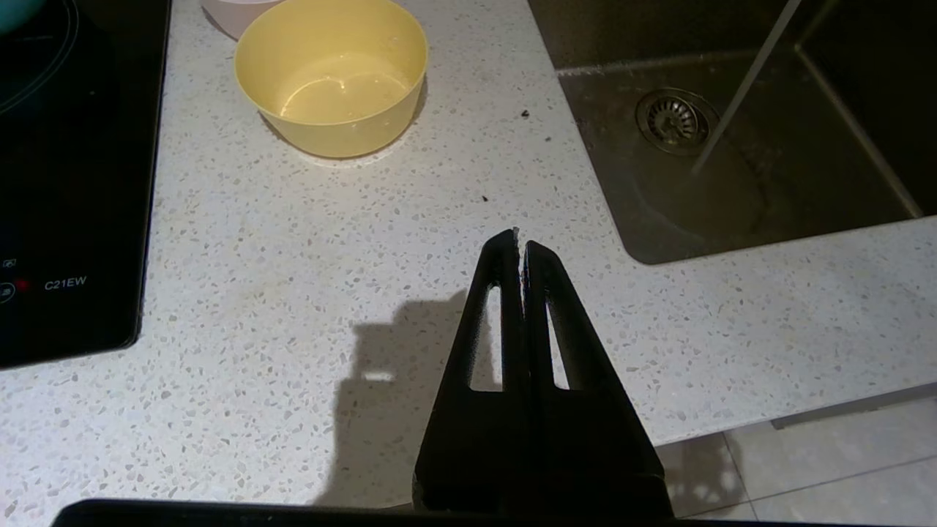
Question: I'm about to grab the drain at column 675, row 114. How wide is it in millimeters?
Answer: Around 100 mm, I'd say.

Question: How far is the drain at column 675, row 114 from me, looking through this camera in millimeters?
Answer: Roughly 646 mm.

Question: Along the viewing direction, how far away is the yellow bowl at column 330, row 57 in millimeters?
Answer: About 339 mm.

